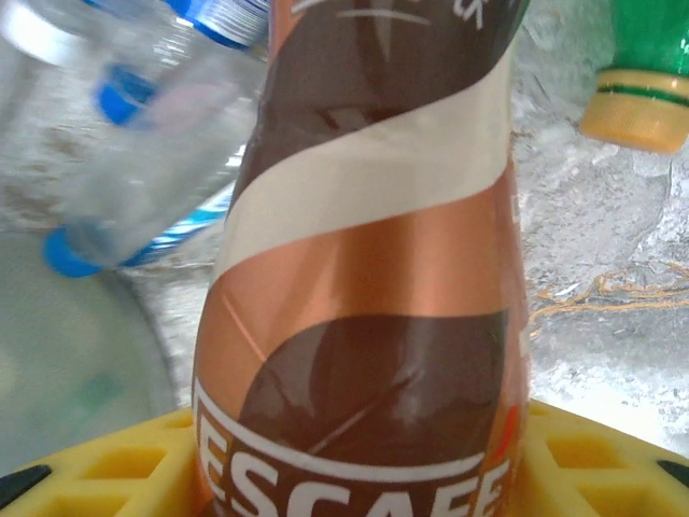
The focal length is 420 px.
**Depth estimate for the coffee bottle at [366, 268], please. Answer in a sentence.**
The range from the camera to the coffee bottle at [366, 268] is 5.0 cm.

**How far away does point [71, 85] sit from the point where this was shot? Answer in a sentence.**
From where the picture was taken, point [71, 85] is about 25.6 cm away.

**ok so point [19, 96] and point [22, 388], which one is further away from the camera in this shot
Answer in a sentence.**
Seen from the camera, of point [19, 96] and point [22, 388] the further one is point [19, 96].

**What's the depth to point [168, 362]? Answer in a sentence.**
The estimated depth of point [168, 362] from the camera is 26.5 cm.

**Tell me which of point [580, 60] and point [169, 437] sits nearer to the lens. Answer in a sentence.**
Looking at point [580, 60] and point [169, 437], the camera sits closer to point [169, 437].

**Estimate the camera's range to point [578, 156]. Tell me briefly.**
The scene depth at point [578, 156] is 16.6 cm.

